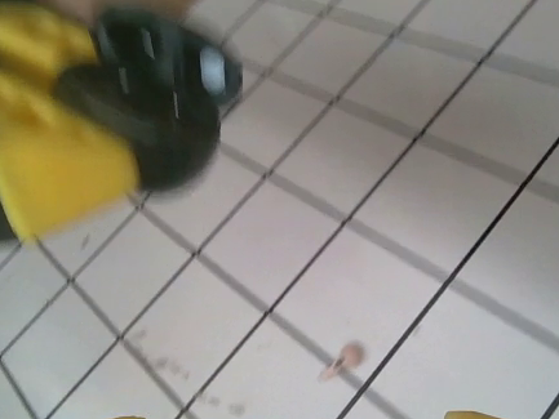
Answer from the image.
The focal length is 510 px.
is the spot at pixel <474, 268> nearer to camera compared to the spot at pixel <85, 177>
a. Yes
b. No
b.
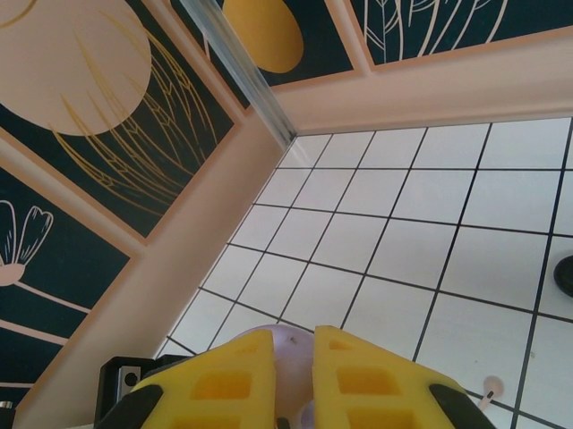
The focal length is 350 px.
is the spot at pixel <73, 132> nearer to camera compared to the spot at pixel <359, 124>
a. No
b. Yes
b.
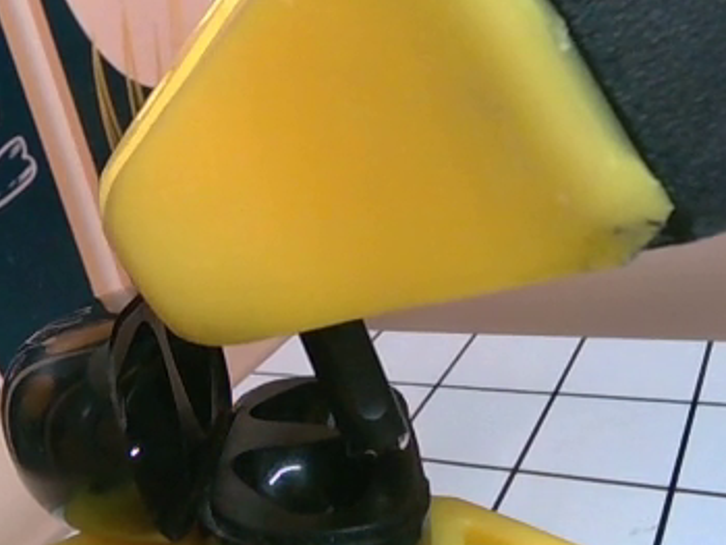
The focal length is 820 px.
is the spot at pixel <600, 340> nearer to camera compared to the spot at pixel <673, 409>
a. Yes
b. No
b.
